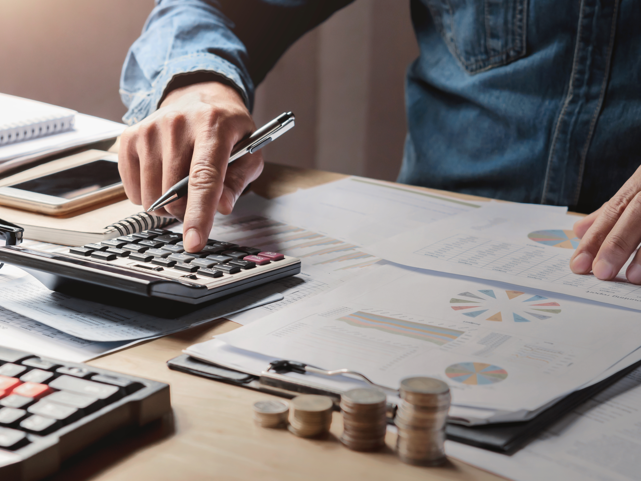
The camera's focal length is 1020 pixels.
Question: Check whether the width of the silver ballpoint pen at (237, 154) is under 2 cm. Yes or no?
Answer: yes

